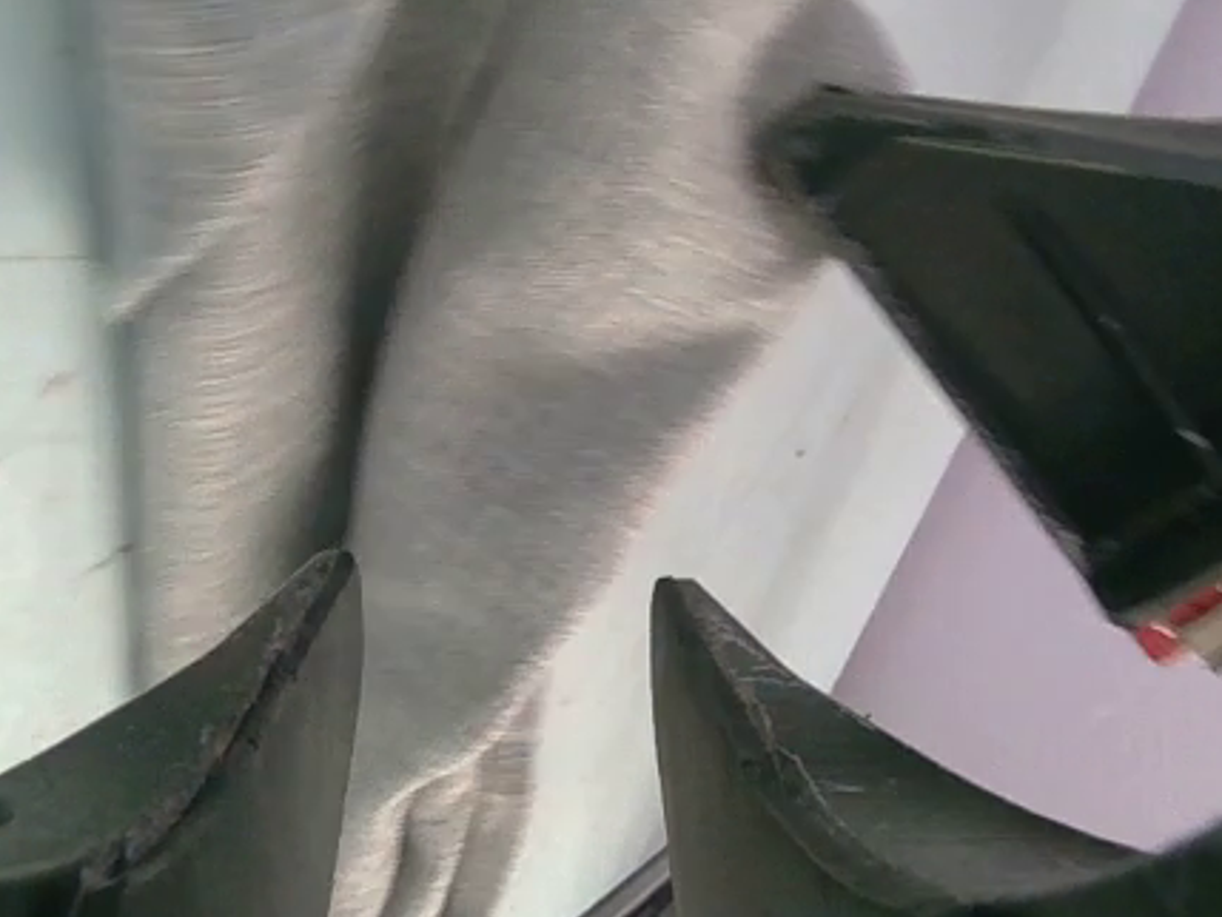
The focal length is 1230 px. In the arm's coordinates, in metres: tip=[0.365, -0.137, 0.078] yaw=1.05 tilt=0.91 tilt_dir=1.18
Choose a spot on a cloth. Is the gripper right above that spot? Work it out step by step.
Cloth: at (462, 1)
Where the gripper would land: (182, 402)
Error right in the picture: about 0.059 m
Error up in the picture: about 0.040 m
Picture right, in the arm's axes = (cos(yaw), sin(yaw)) = (cos(1.05), sin(1.05)) = (0.498, 0.867)
Picture up, in the arm's axes = (-sin(yaw), cos(yaw)) = (-0.867, 0.498)
Move = error right * picture right + error up * picture up = 0.059 * (0.498, 0.867) + 0.040 * (-0.867, 0.498) = (-0.005, 0.071) m
Target = tip + move = (0.365, -0.137) + (-0.005, 0.071) = (0.360, -0.066) m
Distance to move = sqrt((-0.005)^2 + 0.071^2) = 0.071 m
Lined up (within 0.02 m)? 0.071 >= 0.02, so no
